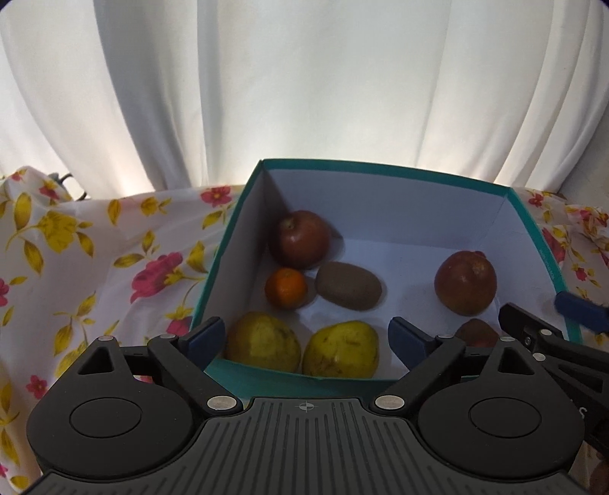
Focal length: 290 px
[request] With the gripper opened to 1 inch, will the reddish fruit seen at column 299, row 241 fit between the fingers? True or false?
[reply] False
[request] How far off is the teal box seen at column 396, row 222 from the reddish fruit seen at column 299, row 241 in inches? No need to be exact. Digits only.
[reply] 5
